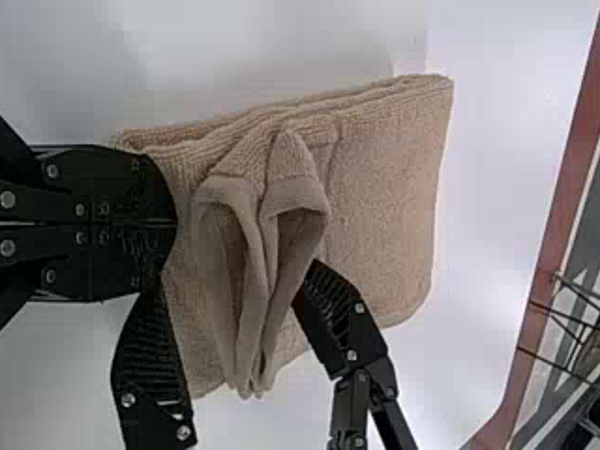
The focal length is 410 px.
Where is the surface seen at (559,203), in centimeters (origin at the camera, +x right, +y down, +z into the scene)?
(177.9, -14.8, 271.3)

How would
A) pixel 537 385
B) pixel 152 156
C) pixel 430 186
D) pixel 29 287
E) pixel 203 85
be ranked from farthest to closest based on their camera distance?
pixel 537 385
pixel 430 186
pixel 203 85
pixel 152 156
pixel 29 287

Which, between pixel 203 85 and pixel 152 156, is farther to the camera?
pixel 203 85

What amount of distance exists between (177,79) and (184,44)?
16 mm

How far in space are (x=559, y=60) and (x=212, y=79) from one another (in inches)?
14.03

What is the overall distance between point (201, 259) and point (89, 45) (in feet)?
0.337

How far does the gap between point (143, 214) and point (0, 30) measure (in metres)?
0.083

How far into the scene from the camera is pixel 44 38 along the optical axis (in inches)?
6.24

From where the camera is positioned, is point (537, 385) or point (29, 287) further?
point (537, 385)

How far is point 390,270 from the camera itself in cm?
29.4

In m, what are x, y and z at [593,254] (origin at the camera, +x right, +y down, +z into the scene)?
(2.663, 0.264, 3.580)

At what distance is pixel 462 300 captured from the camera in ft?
1.533

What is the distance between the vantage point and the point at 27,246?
0.118 metres

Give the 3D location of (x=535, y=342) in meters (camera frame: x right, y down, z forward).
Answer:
(2.121, 1.058, 3.580)

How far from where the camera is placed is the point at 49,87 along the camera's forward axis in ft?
0.544

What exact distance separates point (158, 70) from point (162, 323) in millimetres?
115

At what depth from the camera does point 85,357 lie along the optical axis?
0.223 metres

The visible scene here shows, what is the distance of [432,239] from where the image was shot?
1.027 ft

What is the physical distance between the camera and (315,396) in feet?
1.217

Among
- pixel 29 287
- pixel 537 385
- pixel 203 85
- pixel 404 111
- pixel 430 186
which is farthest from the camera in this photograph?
pixel 537 385

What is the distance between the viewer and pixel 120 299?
222mm

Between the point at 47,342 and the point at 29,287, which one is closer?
the point at 29,287

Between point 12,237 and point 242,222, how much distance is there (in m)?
0.088
